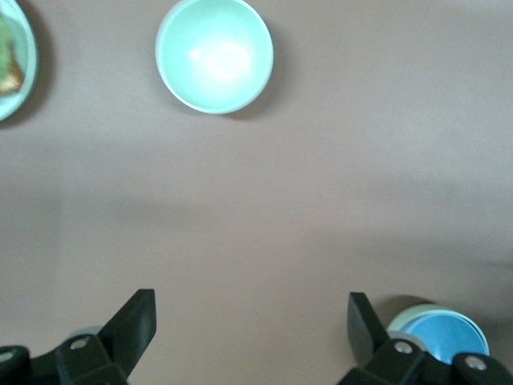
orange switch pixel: not found
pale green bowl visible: yes
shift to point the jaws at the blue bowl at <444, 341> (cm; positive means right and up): [+24.3, -17.3]
